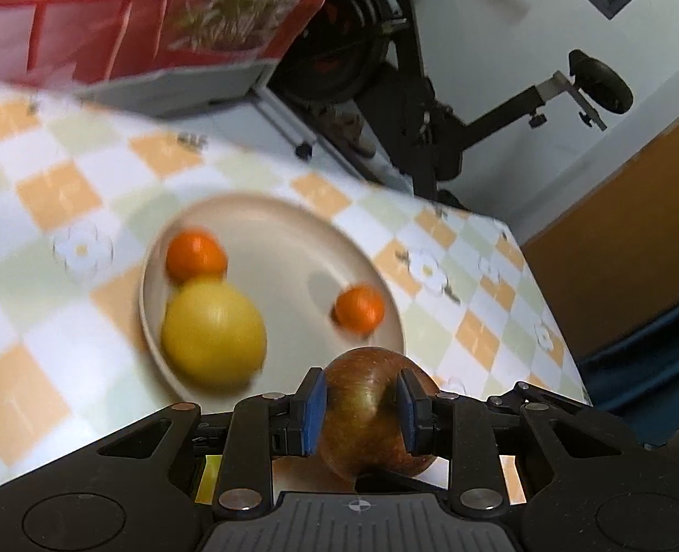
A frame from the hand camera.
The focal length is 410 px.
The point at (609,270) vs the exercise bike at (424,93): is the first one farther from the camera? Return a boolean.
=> False
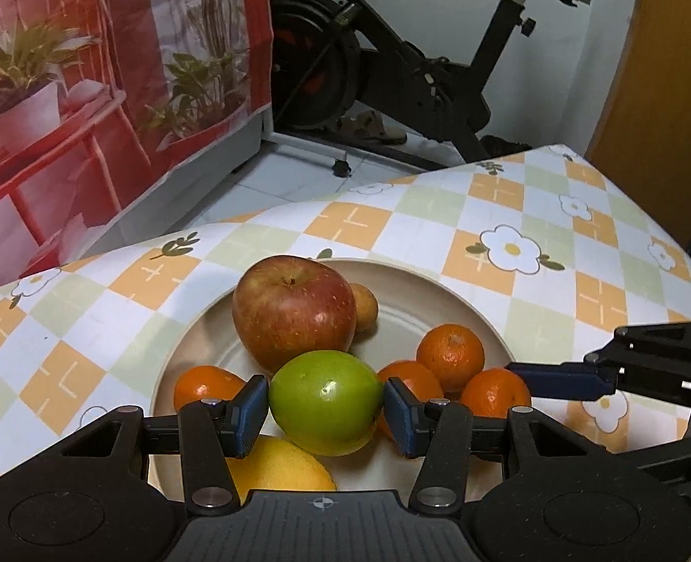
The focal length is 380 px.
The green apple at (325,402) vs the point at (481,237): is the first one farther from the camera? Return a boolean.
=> False
